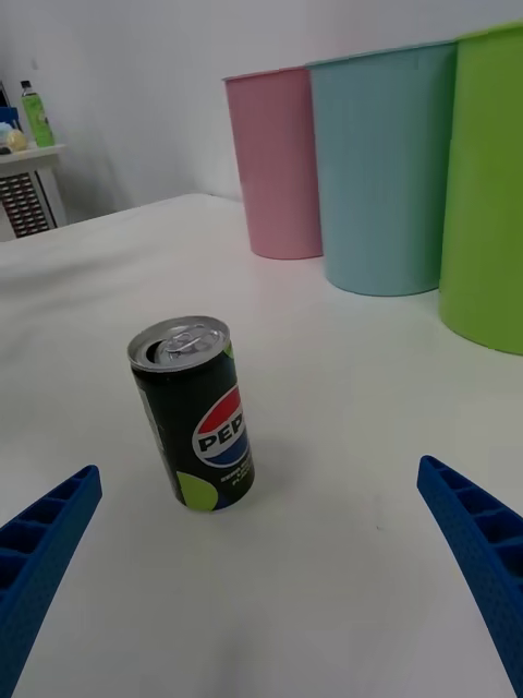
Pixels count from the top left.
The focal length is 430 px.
What's the camera depth reading for pixel column 55, row 674 (m)? 0.188m
Give me the depth of the small black Pepsi can at column 196, row 413. (Unit: m) 0.213m
what is distance of pixel column 157, row 106 to the camera
(Unit: m) 1.070m
Pixel column 385, row 221 and pixel column 217, row 27: which is further from the camera? pixel column 217, row 27
Need the closer of pixel column 412, row 398 and pixel column 251, row 218 to the camera. pixel column 412, row 398
If I'm looking through this camera, how far away is pixel column 276, row 284 (m)? 0.524m
how far pixel column 276, row 284 from the small black Pepsi can at column 196, row 413
(Unit: m) 0.335m
What's the as-the-crow-flies distance from pixel column 55, row 674 to pixel column 412, row 398 (m)? 0.264m
